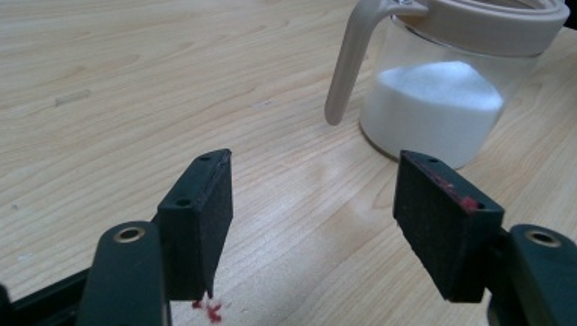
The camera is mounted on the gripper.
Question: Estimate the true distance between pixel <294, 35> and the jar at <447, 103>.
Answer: 202 millimeters.

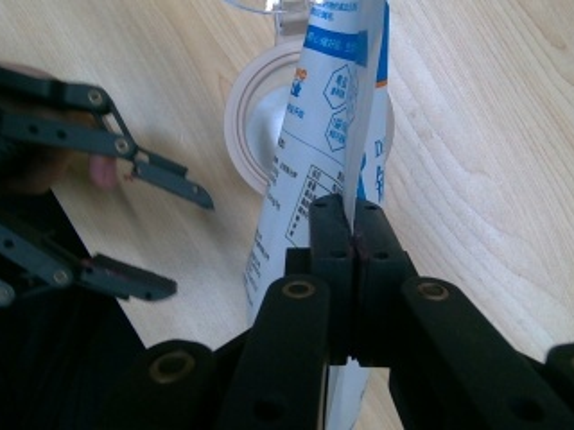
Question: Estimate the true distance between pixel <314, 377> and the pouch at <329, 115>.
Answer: 93 millimeters.

